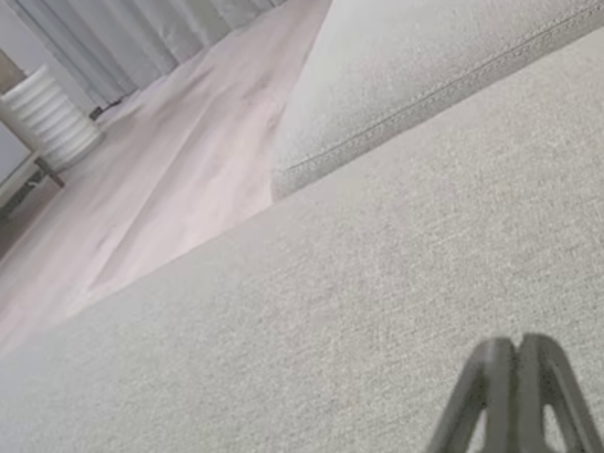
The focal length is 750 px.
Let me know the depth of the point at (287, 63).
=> 2.738 metres
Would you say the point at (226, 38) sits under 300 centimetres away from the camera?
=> No
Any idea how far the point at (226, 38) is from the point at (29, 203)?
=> 1.277 metres
